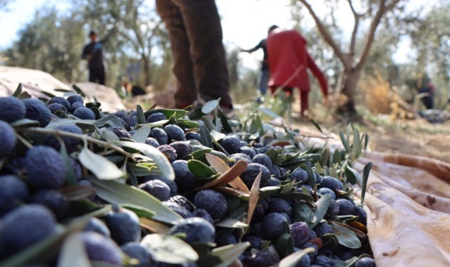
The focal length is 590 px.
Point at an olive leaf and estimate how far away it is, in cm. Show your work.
Location: (133, 199)
Endpoints: (87, 178), (181, 218)
Apparent span = √((181 - 87)² + (218 - 178)²) = 102 px
True span ≈ 6.6 cm
Depth = focal length × true span / apparent span = 590 × 6.6 / 102 = 38.2 cm
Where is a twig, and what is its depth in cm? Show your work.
Location: (77, 137)
Endpoints: (17, 128), (133, 157)
Apparent span = √((133 - 17)² + (157 - 128)²) = 120 px
True span ≈ 7.8 cm
Depth = focal length × true span / apparent span = 590 × 7.8 / 120 = 38.4 cm
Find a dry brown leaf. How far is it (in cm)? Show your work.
Location: (253, 197)
Endpoints: (248, 223), (260, 168)
Apparent span = √((260 - 248)² + (223 - 168)²) = 56 px
True span ≈ 3.7 cm
Depth = focal length × true span / apparent span = 590 × 3.7 / 56 = 39.0 cm
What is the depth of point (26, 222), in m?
0.339
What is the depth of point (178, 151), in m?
0.425
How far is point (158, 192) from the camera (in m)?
0.389
